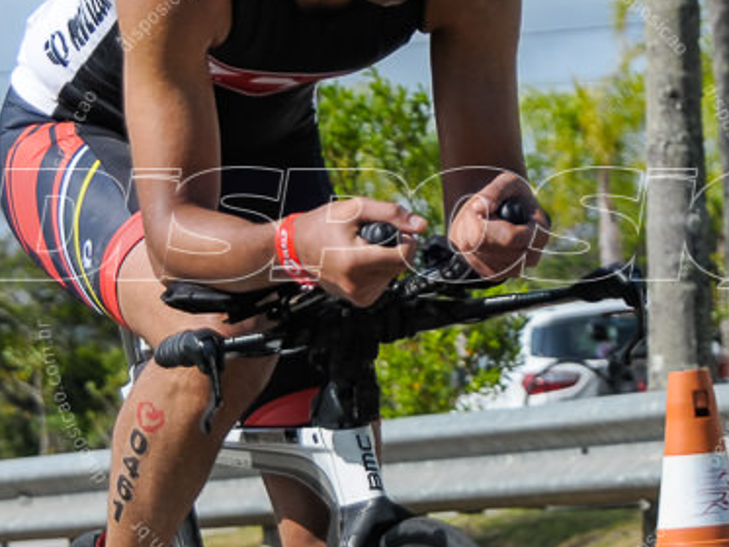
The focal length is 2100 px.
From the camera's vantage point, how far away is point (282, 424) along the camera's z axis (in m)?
3.52

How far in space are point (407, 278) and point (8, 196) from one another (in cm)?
113

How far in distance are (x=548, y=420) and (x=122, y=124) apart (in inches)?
177

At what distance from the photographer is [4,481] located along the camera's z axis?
9.75 metres

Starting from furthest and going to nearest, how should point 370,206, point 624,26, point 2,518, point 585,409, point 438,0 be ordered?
1. point 624,26
2. point 2,518
3. point 585,409
4. point 438,0
5. point 370,206

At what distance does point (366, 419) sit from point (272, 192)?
2.10 ft

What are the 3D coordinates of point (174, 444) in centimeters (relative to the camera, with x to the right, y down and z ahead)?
(-30, 28, 338)

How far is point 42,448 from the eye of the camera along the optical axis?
34593 mm

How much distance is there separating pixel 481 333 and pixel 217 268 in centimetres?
1195

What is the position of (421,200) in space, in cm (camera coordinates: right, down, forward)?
(15, -19, 553)

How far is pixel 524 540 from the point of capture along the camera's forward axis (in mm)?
12214

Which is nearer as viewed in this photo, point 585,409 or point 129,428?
point 129,428

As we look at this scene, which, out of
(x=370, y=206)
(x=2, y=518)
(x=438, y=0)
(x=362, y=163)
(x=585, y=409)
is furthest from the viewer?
(x=362, y=163)

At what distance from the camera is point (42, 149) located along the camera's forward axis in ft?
12.6

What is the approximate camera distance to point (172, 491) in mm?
3460

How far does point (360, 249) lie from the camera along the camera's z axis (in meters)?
2.78

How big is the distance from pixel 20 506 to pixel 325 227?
7.29 m

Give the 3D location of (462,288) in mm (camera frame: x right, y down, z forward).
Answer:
(139, 21, 2982)

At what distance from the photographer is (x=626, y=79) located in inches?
1241

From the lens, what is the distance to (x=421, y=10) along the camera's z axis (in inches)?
134

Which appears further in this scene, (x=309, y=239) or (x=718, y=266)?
(x=718, y=266)

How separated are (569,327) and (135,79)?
62.3 ft

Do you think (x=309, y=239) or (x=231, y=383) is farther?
(x=231, y=383)
